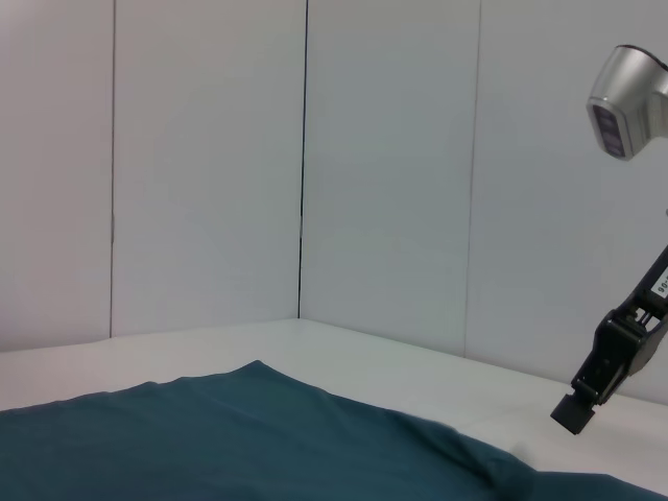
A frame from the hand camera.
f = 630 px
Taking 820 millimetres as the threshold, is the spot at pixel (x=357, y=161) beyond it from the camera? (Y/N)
Y
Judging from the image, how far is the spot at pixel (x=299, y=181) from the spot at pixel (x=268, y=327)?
299 millimetres
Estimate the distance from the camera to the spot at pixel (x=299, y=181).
1257 millimetres
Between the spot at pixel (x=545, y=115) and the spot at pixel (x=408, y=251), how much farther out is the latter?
177 millimetres
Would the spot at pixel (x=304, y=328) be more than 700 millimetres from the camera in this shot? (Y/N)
Y
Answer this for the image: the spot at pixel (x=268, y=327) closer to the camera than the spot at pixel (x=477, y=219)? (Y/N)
N
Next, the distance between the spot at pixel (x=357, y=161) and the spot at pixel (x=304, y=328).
323 millimetres
